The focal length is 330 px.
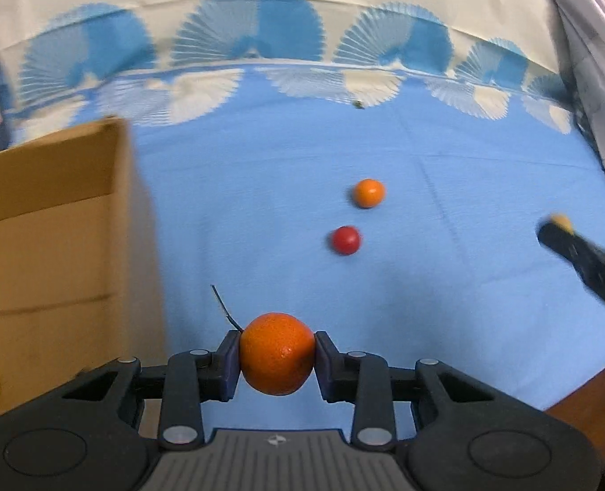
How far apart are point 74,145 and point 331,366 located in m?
0.314

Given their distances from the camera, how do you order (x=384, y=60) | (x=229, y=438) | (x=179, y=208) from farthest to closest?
(x=384, y=60), (x=179, y=208), (x=229, y=438)

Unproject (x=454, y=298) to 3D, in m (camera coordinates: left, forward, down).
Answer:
(-0.175, 0.348, 0.059)

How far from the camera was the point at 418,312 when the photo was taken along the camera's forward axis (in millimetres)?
335

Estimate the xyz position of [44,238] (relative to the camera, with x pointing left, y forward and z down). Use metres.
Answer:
(0.290, 0.291, -0.011)

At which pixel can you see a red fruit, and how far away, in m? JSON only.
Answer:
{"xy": [345, 240], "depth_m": 0.350}

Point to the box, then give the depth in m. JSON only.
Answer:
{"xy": [35, 246], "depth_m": 0.285}

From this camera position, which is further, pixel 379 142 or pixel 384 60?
pixel 384 60

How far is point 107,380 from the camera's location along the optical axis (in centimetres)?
7.6

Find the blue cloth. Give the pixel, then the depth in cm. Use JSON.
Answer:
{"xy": [267, 211], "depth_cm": 37.9}

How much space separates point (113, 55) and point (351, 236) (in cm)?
48.7

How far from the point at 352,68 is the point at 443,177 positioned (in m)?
0.287

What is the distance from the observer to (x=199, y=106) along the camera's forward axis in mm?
460

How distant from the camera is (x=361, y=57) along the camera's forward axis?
1.860 ft

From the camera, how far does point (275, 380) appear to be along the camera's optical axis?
0.390 feet

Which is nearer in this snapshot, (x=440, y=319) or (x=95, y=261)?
(x=95, y=261)

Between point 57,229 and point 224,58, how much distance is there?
39.6 centimetres

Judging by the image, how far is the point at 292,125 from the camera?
45.8cm

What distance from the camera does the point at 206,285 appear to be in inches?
12.76

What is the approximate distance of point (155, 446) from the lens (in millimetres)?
53
